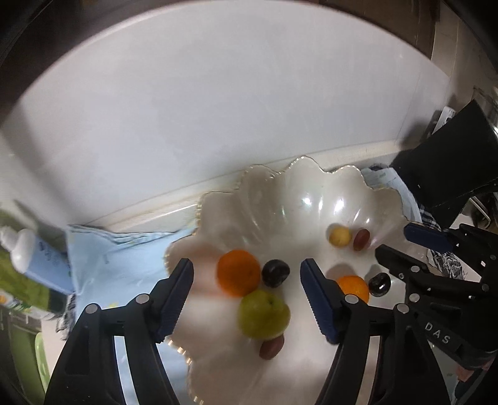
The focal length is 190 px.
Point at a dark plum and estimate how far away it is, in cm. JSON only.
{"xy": [275, 272], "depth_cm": 17.8}
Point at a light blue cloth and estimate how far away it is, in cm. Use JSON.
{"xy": [103, 264], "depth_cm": 20.5}
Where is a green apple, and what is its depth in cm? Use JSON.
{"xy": [265, 313], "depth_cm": 13.7}
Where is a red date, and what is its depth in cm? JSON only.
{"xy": [271, 347], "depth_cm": 14.5}
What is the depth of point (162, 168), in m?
0.180
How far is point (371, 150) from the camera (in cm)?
25.6
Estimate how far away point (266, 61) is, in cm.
12.3
